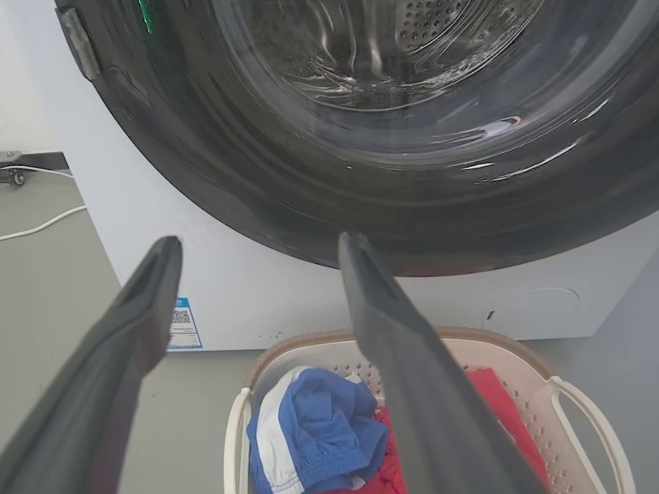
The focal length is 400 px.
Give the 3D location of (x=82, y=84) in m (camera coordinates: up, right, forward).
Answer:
(0.128, -0.194, 0.283)

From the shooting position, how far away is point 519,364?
427 mm

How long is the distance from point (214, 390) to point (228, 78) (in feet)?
1.34

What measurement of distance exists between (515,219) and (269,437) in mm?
278

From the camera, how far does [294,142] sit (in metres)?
0.33

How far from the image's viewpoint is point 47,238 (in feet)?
2.51

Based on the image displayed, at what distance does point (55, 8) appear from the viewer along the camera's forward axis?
0.798 ft

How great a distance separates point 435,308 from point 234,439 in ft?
0.94

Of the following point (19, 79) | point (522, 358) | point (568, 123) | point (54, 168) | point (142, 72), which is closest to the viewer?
point (142, 72)

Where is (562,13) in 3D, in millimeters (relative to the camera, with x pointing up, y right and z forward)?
(188, 187, 325)

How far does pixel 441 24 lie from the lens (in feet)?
1.10

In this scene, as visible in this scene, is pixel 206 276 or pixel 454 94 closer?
pixel 454 94

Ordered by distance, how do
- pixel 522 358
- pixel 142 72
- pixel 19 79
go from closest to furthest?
pixel 142 72
pixel 522 358
pixel 19 79

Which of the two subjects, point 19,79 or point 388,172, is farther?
point 19,79

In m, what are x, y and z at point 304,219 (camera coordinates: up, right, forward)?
(0.024, -0.023, 0.352)

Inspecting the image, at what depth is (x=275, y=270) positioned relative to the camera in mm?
443

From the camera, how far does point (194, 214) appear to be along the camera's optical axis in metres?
0.38

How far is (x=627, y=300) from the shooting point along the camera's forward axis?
670mm

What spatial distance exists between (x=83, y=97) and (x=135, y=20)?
92 mm

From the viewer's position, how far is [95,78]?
254mm

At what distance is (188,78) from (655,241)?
0.51 meters

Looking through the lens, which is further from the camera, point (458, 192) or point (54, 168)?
point (54, 168)

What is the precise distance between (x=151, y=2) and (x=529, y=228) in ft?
1.14
